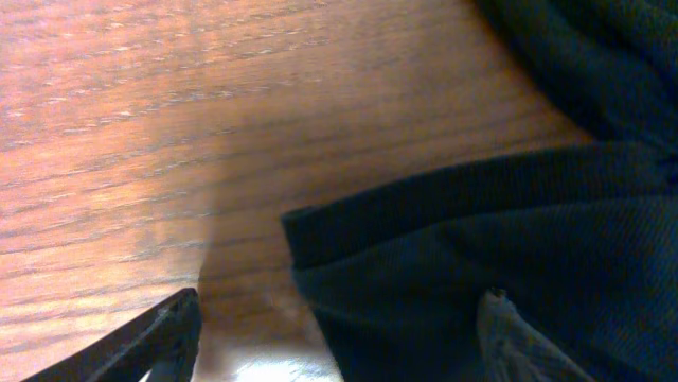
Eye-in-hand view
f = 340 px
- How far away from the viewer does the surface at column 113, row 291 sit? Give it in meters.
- about 0.101 m
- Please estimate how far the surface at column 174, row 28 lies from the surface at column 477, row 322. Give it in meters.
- about 0.121 m
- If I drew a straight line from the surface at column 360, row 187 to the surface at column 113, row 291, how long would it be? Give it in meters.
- about 0.079 m
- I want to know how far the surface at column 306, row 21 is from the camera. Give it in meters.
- about 0.102 m
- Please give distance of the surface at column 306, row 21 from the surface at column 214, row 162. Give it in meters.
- about 0.050 m
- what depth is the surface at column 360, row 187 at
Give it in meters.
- about 0.101 m
